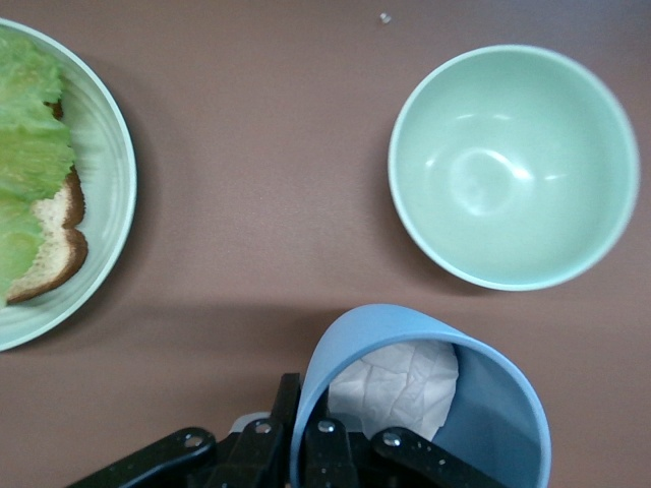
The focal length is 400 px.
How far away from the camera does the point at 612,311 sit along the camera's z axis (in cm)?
26.6

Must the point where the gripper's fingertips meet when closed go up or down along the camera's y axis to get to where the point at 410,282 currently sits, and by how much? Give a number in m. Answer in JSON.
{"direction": "up", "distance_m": 0.040}

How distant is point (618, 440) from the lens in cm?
26.1

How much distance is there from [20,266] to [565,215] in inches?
12.38

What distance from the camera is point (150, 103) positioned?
0.852 ft

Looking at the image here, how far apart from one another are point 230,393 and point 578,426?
23.1cm

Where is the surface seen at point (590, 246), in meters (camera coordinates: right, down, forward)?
(0.145, -0.001, 0.216)

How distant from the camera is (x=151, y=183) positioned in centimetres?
25.7

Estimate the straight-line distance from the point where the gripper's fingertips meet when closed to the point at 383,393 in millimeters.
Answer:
48

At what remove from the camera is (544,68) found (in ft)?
0.720

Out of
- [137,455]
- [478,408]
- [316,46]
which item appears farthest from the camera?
[316,46]

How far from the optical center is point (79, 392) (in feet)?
0.811

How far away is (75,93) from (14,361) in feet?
0.563

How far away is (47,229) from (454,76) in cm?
25.5

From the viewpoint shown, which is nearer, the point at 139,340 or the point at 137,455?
the point at 137,455

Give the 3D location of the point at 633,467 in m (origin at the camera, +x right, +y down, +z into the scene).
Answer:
(0.202, 0.145, 0.261)

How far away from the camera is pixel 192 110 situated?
0.856ft

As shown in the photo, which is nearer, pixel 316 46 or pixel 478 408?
pixel 478 408

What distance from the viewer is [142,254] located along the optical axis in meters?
0.254

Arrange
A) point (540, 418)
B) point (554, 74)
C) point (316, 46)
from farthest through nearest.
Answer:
1. point (316, 46)
2. point (554, 74)
3. point (540, 418)

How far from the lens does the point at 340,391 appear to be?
0.182m

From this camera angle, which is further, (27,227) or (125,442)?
(125,442)

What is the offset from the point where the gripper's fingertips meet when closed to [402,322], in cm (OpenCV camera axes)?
(4.1, -3.1, 0.1)

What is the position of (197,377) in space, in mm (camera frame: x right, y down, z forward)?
(-84, 83, 251)

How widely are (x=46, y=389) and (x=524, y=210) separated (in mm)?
324

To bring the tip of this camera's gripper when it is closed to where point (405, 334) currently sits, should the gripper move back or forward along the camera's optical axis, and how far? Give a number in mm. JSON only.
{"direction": "back", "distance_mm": 24}

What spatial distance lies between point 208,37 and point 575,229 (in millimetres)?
264
